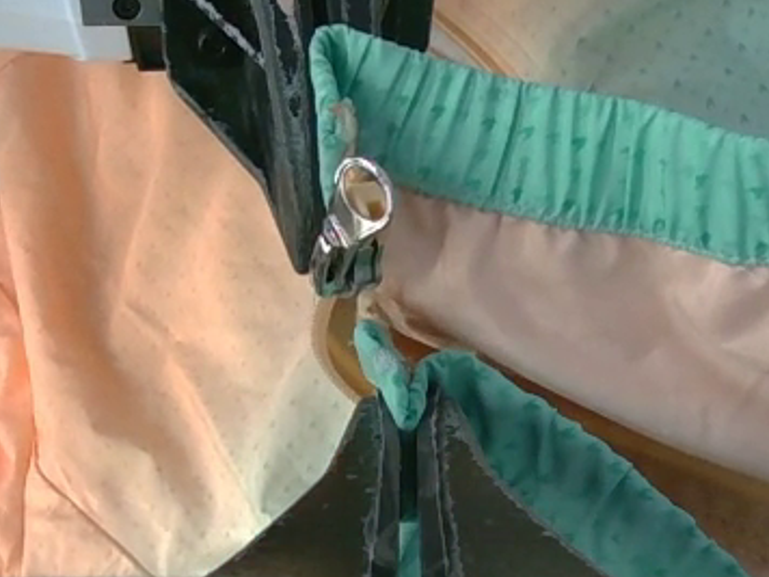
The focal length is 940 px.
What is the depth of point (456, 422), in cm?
13.1
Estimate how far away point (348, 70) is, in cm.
14.9
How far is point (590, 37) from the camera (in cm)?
25.6
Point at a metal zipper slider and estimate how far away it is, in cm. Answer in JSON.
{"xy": [348, 251], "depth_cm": 14.6}
